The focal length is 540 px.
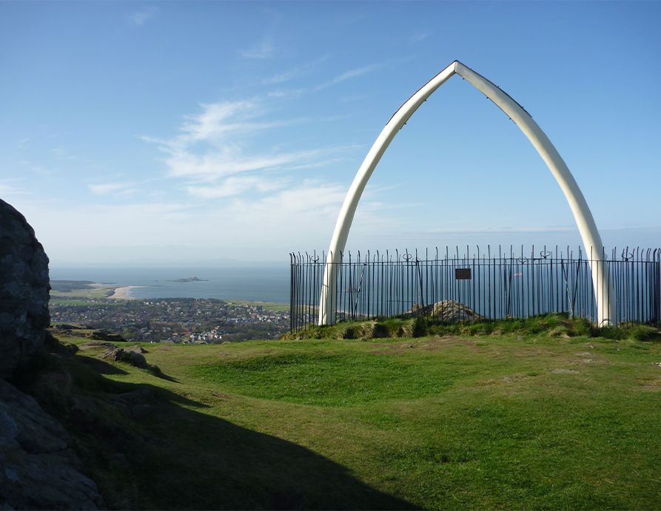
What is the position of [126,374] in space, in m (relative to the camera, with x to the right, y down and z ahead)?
(-3.50, 2.05, 9.23)

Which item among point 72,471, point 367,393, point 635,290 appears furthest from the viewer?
point 635,290

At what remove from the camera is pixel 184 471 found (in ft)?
16.6

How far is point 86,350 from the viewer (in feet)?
39.2

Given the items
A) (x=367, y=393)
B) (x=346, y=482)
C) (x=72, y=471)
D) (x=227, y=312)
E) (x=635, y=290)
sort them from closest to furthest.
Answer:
(x=72, y=471)
(x=346, y=482)
(x=367, y=393)
(x=635, y=290)
(x=227, y=312)

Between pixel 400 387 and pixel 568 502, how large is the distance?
5073 mm

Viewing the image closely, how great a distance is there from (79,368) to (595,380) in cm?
871

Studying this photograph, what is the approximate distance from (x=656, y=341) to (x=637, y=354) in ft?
7.62

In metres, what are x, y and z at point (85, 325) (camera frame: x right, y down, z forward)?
(-10.48, 2.98, 22.97)

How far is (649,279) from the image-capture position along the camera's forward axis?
56.3 ft

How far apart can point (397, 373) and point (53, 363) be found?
7.42 meters

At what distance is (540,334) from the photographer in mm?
15617

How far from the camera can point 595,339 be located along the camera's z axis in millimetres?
14617

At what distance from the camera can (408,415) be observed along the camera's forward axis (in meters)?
8.03

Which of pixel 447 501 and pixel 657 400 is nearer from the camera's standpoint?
pixel 447 501

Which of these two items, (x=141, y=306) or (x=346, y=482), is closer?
(x=346, y=482)

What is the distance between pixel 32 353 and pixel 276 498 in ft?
9.84

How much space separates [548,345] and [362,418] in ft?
26.0

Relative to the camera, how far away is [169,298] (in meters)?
46.0

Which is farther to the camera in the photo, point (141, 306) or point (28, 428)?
point (141, 306)

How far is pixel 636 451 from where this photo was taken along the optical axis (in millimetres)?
6777

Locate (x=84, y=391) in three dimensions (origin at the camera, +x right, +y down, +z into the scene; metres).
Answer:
(-2.86, 1.58, 6.23)

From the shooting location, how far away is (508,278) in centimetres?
1773
